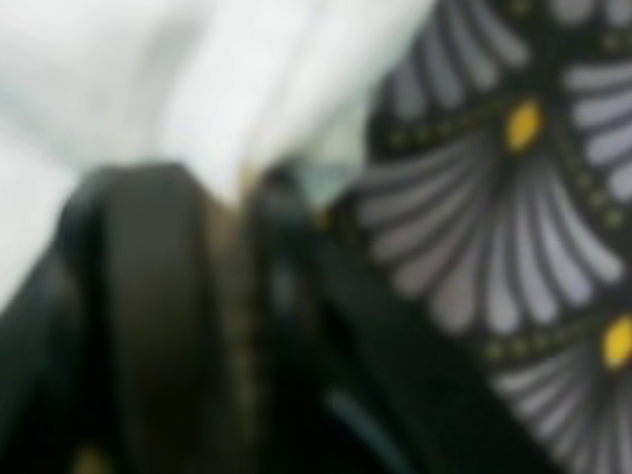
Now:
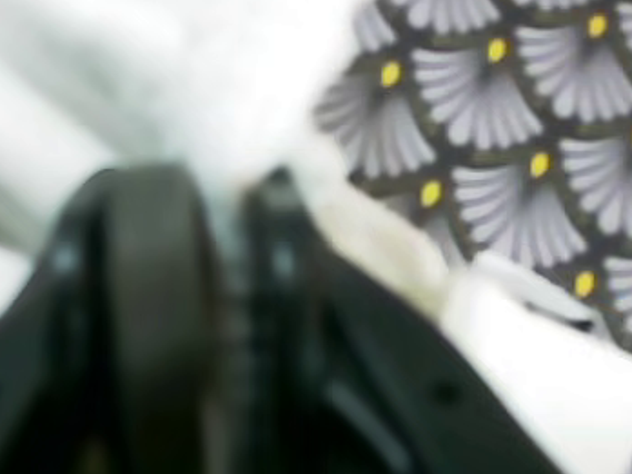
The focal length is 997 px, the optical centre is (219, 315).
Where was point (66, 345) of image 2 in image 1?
on the gripper
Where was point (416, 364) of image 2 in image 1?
on the gripper
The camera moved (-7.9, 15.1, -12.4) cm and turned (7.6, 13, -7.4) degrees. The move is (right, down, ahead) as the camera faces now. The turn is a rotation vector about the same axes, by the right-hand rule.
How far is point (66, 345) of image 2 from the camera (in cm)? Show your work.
Same point in image 1: it moves with the camera, so can't triangulate
Depth by eye ≈ 9.2 cm
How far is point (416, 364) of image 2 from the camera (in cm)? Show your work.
Same point in image 1: it moves with the camera, so can't triangulate
Depth by eye ≈ 8.6 cm
